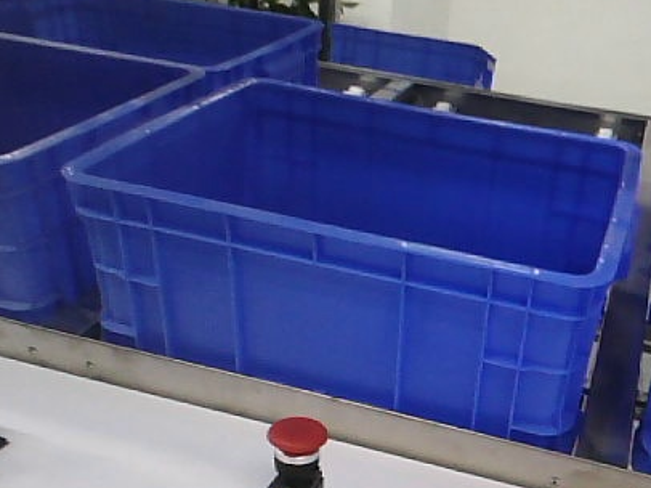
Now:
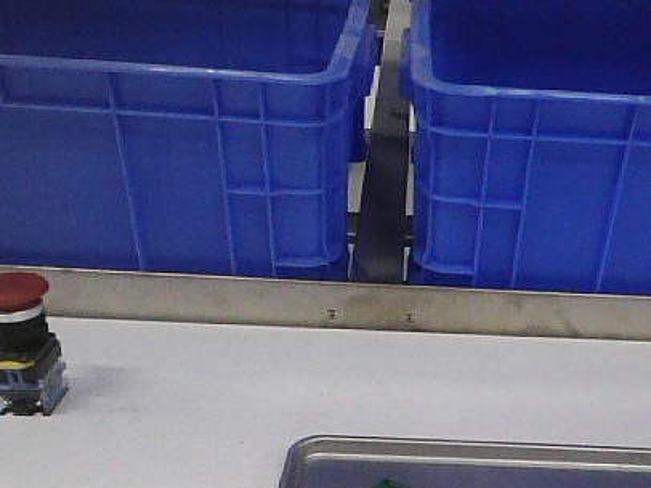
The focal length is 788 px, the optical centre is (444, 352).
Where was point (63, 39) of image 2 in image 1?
[358, 173]
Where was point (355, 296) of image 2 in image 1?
[579, 470]
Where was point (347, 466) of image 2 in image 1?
out of view
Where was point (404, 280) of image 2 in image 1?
[630, 462]
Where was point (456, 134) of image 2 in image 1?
out of view
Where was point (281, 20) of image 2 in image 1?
[549, 178]
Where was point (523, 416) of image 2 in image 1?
out of view
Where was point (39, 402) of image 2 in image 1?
out of view
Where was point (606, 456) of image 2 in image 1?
out of view
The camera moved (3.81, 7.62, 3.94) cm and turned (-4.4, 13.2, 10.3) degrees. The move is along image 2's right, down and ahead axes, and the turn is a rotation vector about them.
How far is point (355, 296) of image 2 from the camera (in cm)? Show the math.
Same point in image 1: (579, 470)
Lens distortion: small
Corrected for the turn = (579, 470) rotated by (4.4, -13.2, -10.3) degrees = (410, 398)
Shift in y = 398 − 296 = 102 px
Pixels from centre = 398 − 352 = 46 px
Depth = (focal length × move down − pixels from centre × move ahead) / shift = (788 × 7.62 − 46 × 3.94) / 102 = (6004.56 − 181.24) / 102 = 5823.32 / 102 = 57.1 cm
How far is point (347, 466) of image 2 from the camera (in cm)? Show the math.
Same point in image 1: out of view, so can't triangulate
Estimated depth ≈ 43.0 cm
